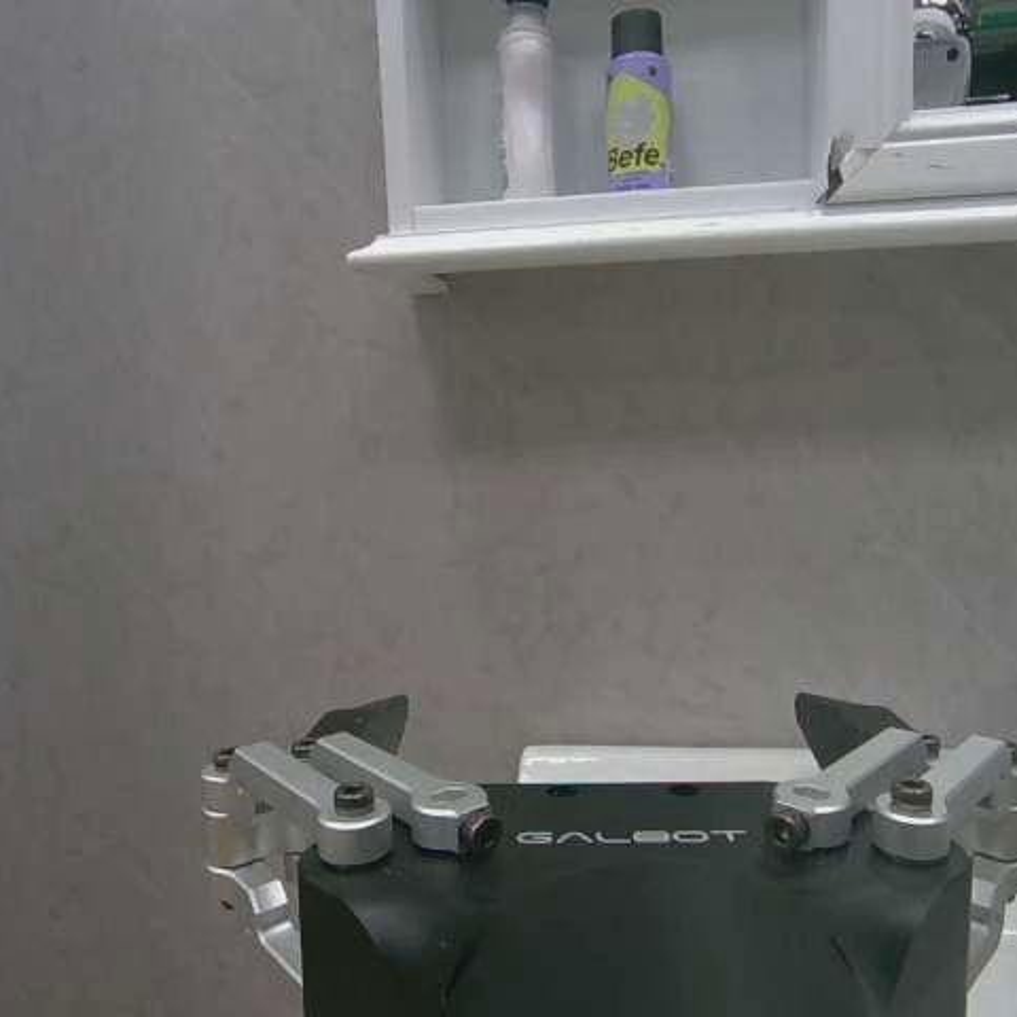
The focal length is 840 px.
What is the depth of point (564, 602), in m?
0.669
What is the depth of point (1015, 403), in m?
0.601
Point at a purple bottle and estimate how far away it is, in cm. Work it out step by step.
Pixel: (638, 115)
Opposite edges: (609, 99), (670, 99)
Size in pixels = 670 − 609 = 61 px
True size ≈ 4.0 cm
Depth = focal length × true size ÷ size in pixels = 840 × 4.0 ÷ 61 = 55.1 cm
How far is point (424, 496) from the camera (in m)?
0.673
